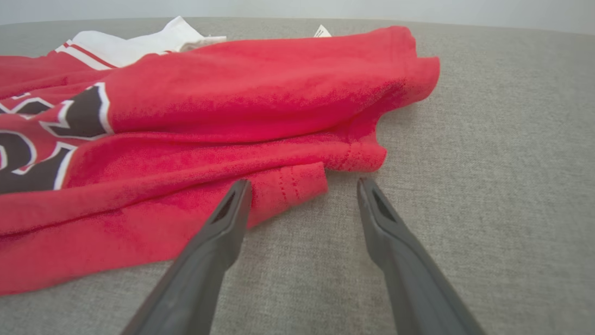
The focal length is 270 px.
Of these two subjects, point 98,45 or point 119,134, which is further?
point 98,45

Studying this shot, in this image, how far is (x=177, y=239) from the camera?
4.90 inches

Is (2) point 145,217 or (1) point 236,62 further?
(1) point 236,62

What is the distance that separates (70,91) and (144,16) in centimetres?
46.5

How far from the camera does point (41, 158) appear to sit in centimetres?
13.9

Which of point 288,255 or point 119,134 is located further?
point 119,134

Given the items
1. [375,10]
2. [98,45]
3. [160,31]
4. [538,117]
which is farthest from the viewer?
[375,10]

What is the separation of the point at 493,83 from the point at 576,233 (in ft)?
0.405

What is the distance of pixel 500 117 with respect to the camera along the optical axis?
16.2 centimetres

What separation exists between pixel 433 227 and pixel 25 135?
0.213 meters

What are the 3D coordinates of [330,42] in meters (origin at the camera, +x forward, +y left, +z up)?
(0.186, -0.023, 0.087)

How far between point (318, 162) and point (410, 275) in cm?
7.0

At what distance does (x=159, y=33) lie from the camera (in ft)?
0.926

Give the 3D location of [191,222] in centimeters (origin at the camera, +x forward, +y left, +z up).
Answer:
(12.4, 4.9, -2.6)

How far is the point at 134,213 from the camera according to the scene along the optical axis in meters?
0.128

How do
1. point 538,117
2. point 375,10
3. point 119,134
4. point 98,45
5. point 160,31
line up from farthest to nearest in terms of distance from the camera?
point 375,10, point 160,31, point 98,45, point 538,117, point 119,134

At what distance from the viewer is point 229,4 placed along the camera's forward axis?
489 millimetres

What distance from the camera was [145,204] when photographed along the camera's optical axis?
129mm

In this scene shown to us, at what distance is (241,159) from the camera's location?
0.131 metres

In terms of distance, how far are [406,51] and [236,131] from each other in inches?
4.66

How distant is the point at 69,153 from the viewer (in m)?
0.134

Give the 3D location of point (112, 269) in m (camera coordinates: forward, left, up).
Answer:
(0.128, 0.090, -0.049)

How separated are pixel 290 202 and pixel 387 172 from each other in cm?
5.6
